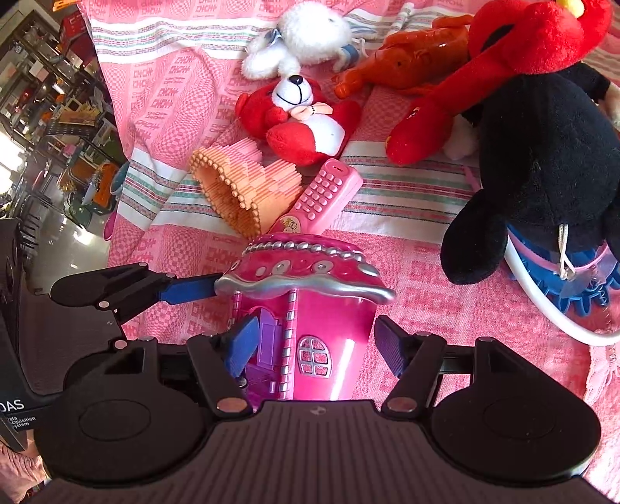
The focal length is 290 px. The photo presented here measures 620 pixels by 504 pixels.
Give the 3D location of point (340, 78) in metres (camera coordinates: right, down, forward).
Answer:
(0.020, -0.156, 0.231)

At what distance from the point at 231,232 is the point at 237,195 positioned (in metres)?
0.075

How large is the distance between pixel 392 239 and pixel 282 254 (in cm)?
8.3

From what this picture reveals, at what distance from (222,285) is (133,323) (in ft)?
0.684

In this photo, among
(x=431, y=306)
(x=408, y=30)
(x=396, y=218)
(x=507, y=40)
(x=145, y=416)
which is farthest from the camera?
(x=408, y=30)

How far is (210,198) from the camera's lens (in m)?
0.253

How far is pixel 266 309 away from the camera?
13.5 cm

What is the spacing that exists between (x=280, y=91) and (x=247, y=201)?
0.326 feet

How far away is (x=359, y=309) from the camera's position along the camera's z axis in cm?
13.4

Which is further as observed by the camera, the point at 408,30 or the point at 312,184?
the point at 408,30

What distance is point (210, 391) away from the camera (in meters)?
0.060

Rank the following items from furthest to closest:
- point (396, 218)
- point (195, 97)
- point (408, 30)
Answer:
point (195, 97)
point (408, 30)
point (396, 218)

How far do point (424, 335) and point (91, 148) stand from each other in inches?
110.73

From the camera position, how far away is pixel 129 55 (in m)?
0.306

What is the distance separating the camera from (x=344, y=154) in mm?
227

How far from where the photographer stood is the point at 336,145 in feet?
0.730

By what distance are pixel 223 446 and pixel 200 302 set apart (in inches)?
8.97

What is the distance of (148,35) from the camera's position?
0.302 meters

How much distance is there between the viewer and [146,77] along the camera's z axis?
33.4 centimetres

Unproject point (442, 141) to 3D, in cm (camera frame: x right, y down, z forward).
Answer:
(7.8, -6.9, 16.2)

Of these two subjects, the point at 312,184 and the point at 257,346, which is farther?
the point at 312,184

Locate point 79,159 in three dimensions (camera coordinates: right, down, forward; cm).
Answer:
(-214.7, -81.7, 185.2)

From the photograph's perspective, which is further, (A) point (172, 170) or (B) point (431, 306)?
(A) point (172, 170)
